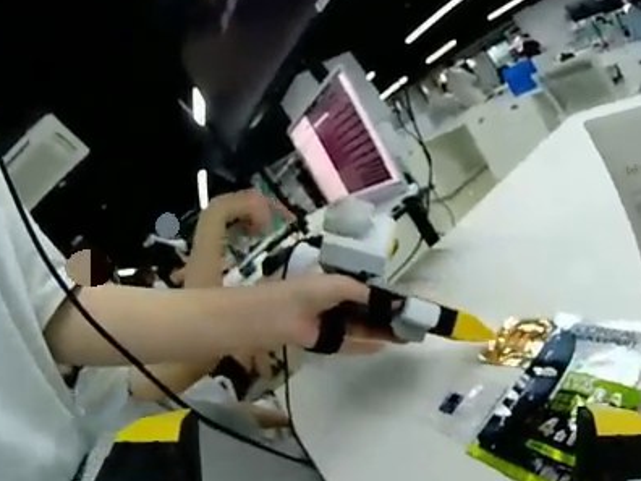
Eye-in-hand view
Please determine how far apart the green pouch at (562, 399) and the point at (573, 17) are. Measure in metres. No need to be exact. 6.08 metres
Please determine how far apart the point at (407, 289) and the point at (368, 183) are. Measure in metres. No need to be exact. 0.22 metres
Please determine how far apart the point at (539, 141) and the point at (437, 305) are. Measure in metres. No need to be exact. 2.56 metres
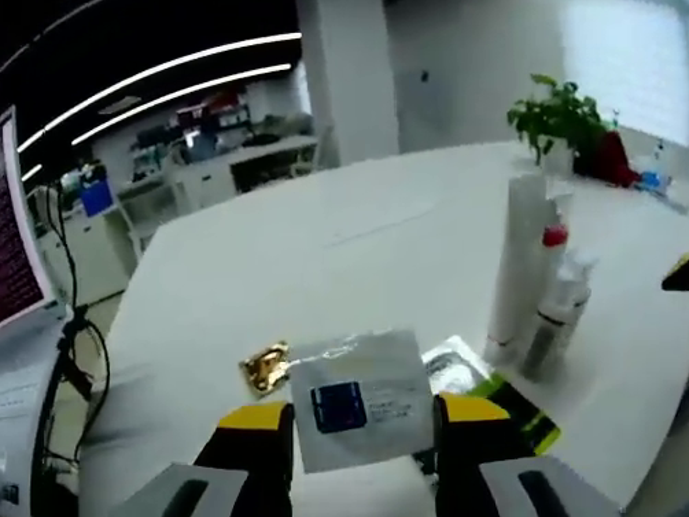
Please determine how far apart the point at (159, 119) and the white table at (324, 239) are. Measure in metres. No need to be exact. 5.73 metres
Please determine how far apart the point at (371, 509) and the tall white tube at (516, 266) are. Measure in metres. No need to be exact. 0.22 metres
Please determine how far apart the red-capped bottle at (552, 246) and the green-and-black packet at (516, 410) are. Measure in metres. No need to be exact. 0.15 metres
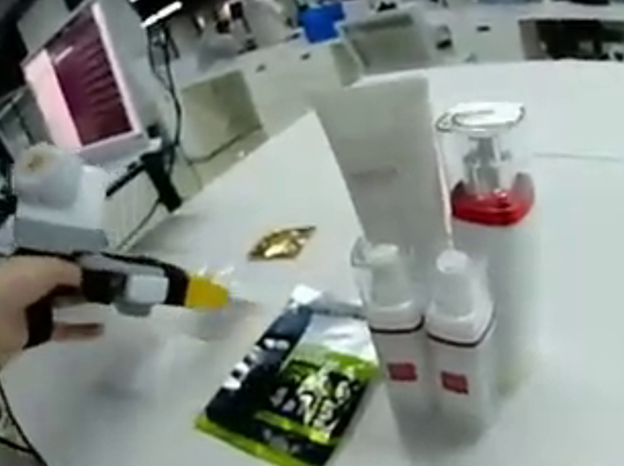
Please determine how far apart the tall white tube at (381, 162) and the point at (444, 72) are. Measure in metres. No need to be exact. 0.96 metres
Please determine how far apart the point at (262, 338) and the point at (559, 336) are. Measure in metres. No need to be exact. 0.24 metres
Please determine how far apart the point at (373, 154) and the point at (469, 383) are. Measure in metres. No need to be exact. 0.12 metres
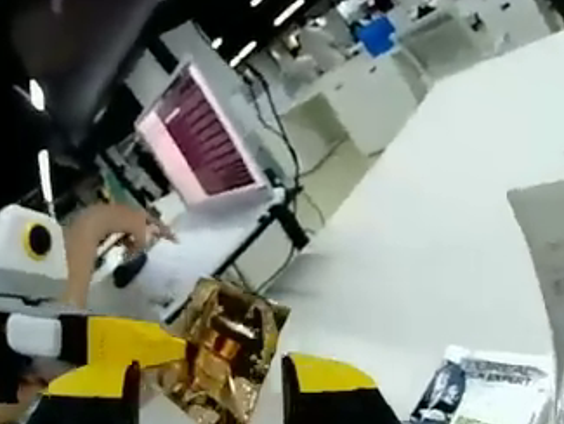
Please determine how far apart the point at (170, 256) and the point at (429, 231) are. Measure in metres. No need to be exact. 0.44 metres
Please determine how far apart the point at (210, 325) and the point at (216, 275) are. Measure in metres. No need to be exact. 0.34 metres
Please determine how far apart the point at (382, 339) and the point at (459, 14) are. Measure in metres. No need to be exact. 1.83 metres
